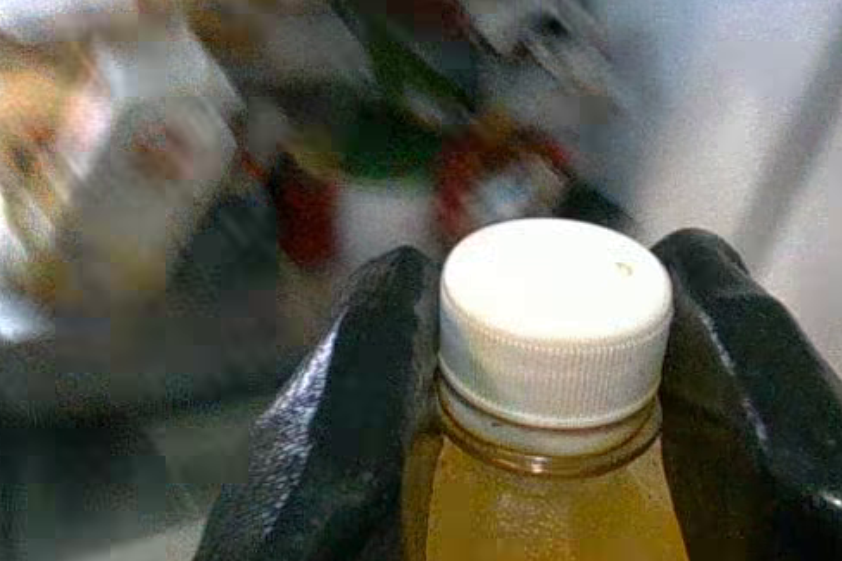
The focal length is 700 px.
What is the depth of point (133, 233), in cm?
41.0
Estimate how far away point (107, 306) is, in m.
0.429
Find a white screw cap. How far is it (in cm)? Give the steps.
Location: (552, 313)
Edge pixels: (440, 324), (668, 324)
Span in the image = 668 − 440 = 228 px
True span ≈ 2.5 cm
Distance = focal length × true span / span in the image = 700 × 2.5 / 228 = 7.7 cm
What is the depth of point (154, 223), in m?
0.412
